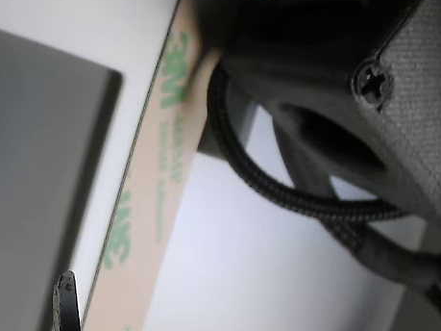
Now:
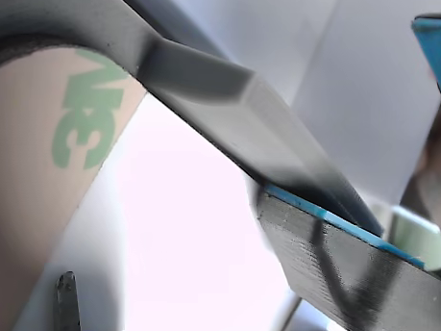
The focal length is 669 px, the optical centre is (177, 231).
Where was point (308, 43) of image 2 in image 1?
out of view
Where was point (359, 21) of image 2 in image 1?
out of view
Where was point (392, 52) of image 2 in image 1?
out of view
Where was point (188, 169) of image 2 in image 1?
out of view
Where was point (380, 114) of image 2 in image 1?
out of view
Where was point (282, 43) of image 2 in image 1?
out of view
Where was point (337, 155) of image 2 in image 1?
out of view
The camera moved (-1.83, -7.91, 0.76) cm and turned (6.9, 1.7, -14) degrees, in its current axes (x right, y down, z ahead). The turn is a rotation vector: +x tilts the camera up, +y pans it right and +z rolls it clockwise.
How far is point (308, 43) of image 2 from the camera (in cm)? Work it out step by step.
Same point in image 1: out of view, so can't triangulate
Depth ≈ 32.2 cm
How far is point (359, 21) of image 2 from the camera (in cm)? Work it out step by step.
Same point in image 1: out of view, so can't triangulate
Depth ≈ 31.6 cm
